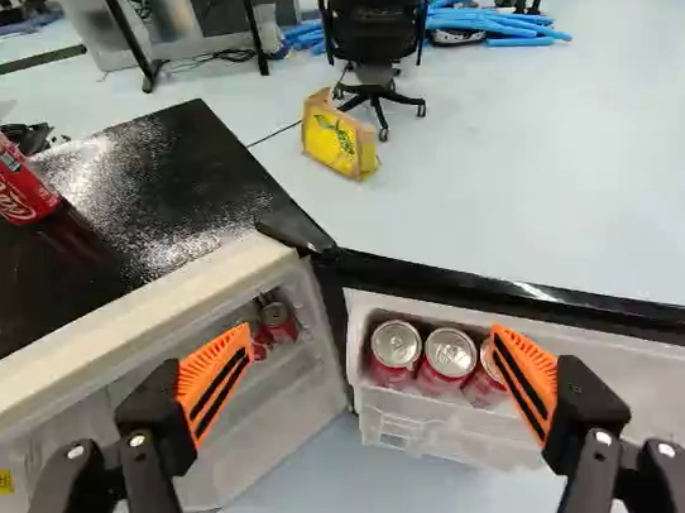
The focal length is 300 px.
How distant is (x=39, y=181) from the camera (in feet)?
1.16

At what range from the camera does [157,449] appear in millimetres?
105

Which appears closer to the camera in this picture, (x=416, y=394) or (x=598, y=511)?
(x=598, y=511)

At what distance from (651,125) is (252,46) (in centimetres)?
304.4

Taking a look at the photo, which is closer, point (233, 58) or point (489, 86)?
point (489, 86)

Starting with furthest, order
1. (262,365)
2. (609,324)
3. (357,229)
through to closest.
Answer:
(357,229), (262,365), (609,324)

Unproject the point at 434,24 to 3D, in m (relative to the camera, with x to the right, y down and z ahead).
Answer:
(0.797, -2.004, 2.581)

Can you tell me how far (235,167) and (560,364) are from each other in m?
0.40

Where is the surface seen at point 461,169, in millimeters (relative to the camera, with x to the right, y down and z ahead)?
(659, -474, 1614)

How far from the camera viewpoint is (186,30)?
2.54 metres

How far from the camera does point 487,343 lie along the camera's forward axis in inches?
11.74

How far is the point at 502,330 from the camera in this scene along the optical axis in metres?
0.16

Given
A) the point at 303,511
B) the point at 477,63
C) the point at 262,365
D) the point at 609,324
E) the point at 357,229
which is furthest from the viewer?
the point at 477,63

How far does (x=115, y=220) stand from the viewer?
35.8 cm

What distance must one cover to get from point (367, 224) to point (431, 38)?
222.8cm

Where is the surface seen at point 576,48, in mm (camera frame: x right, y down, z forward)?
(2088, -1857, 2521)

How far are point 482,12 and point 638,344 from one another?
11.395ft

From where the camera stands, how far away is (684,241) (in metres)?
1.21

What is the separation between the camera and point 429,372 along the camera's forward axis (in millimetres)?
312

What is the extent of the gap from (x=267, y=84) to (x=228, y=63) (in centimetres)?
53.2

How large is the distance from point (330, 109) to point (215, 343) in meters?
1.61

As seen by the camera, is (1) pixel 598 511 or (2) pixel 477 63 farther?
(2) pixel 477 63

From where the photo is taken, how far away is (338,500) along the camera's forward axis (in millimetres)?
796
